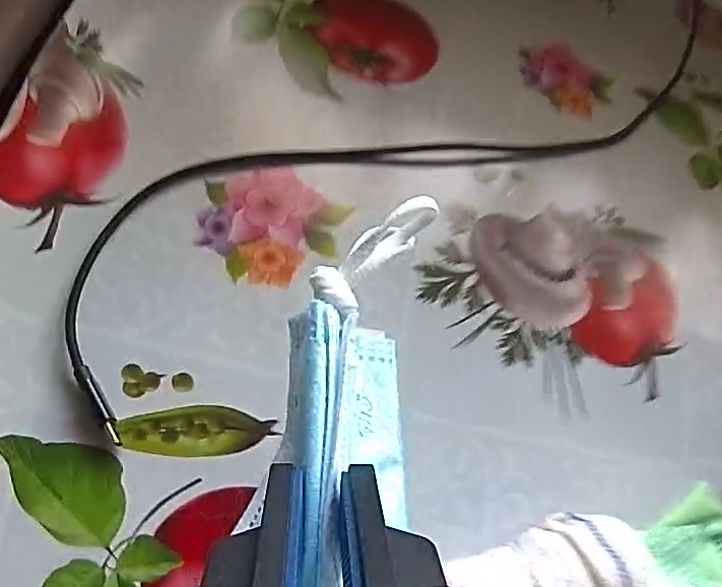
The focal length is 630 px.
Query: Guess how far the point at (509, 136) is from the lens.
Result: Around 28 cm
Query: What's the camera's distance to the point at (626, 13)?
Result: Around 35 cm
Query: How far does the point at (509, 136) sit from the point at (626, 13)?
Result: Around 17 cm
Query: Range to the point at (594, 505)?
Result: Around 22 cm
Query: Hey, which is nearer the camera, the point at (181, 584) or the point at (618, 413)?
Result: The point at (181, 584)
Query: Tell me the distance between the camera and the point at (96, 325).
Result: Around 21 cm
